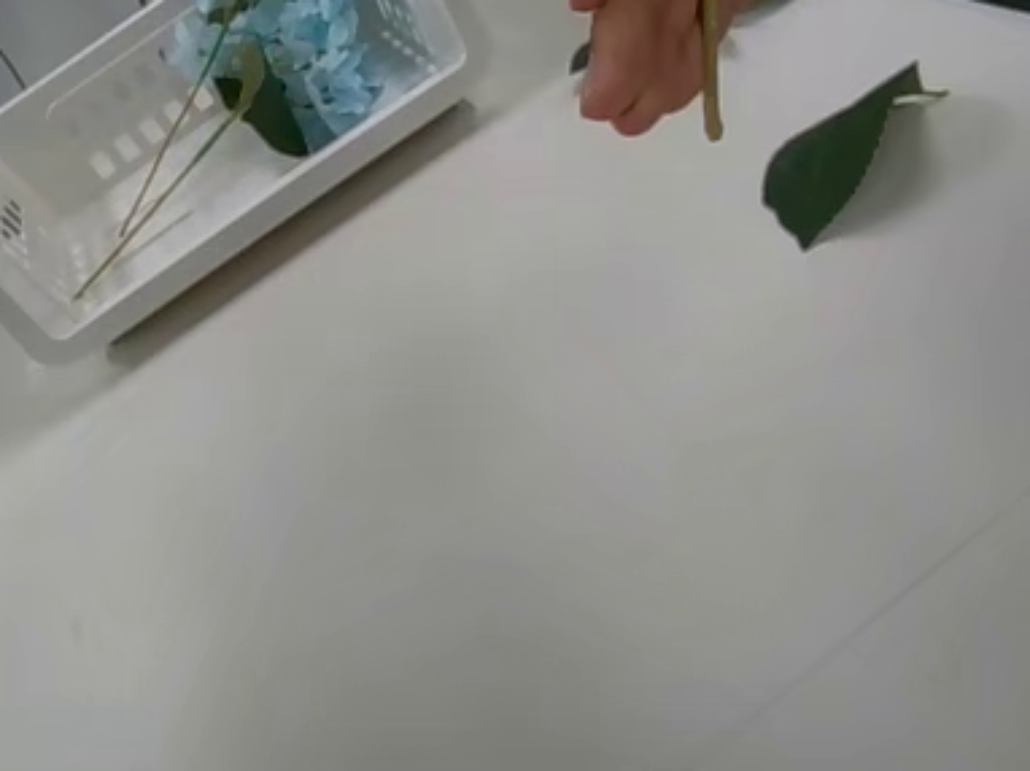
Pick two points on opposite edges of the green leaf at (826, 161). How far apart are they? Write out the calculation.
Actual size ≈ 8.8 cm
Edges: (779, 216), (910, 66)
Size in pixels = √((910 - 779)² + (216 - 66)²) = 199 px
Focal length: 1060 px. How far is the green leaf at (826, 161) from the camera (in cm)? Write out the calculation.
Depth = focal length · actual size / size in pixels = 1060 · 8.8 / 199 = 46.9 cm
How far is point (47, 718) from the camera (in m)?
0.50
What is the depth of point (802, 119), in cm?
54.7
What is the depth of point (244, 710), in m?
0.45
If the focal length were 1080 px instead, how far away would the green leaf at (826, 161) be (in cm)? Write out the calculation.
Depth = focal length · actual size / size in pixels = 1080 · 8.8 / 199 = 47.8 cm
